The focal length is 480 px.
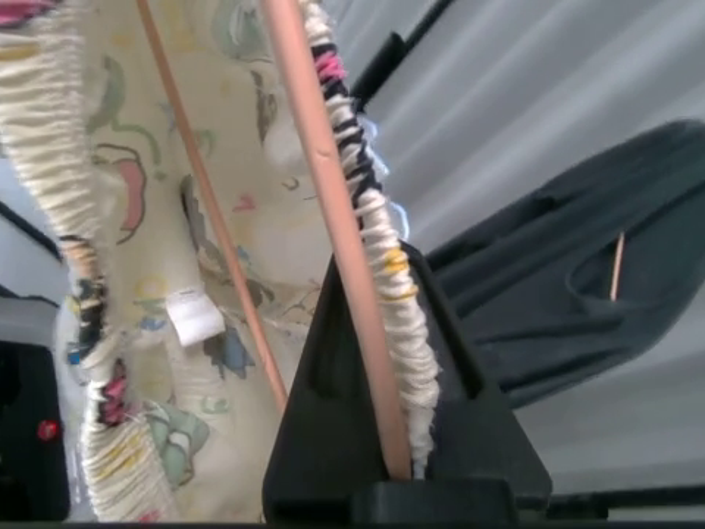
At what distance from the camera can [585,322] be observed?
0.438 metres

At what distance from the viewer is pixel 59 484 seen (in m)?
0.674

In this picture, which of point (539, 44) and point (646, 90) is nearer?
point (646, 90)

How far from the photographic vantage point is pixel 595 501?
1.845 ft

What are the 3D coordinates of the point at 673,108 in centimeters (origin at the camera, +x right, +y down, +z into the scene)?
(67.8, -33.1, 101.6)

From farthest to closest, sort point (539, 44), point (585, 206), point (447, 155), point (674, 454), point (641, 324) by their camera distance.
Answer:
point (447, 155) → point (539, 44) → point (674, 454) → point (585, 206) → point (641, 324)

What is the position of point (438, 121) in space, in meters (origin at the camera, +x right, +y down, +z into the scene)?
(0.274, -0.459, 1.531)

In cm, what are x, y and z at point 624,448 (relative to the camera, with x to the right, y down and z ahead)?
(61.6, 41.8, 108.4)

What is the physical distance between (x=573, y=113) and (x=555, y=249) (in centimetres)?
76.2

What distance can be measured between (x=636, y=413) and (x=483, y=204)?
660 millimetres

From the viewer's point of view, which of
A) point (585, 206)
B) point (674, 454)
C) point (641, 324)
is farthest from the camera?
point (674, 454)

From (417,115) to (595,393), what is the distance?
100.0cm

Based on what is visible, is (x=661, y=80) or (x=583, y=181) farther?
(x=661, y=80)

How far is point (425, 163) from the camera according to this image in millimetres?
1587

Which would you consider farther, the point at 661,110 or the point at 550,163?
the point at 550,163

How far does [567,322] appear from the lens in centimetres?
45.4

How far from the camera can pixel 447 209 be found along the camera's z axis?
60.32 inches

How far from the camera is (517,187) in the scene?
1318 millimetres

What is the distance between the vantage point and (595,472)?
1141 mm

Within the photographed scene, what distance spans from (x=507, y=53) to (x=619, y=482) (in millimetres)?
1119

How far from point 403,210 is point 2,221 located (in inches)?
46.15

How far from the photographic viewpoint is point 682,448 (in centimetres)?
99.7

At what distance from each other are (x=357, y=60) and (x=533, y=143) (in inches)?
31.67
